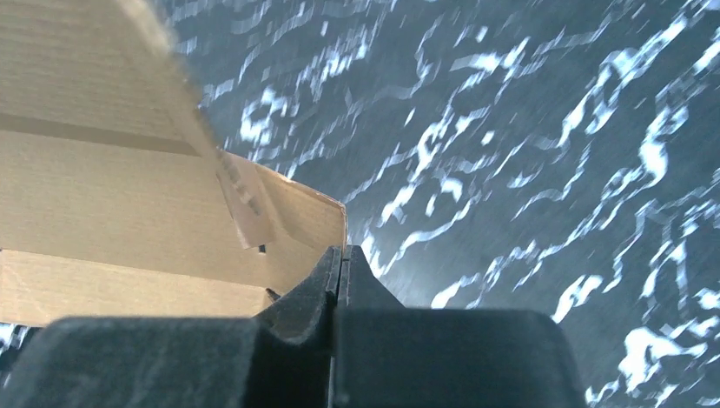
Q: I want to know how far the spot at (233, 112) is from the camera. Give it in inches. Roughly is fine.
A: 11
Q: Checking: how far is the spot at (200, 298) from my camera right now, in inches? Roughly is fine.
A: 9
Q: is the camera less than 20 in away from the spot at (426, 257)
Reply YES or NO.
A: YES
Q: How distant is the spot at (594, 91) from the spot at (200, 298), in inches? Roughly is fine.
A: 13
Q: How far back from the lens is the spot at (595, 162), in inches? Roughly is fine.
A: 11
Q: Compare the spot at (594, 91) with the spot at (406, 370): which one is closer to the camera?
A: spot at (406, 370)
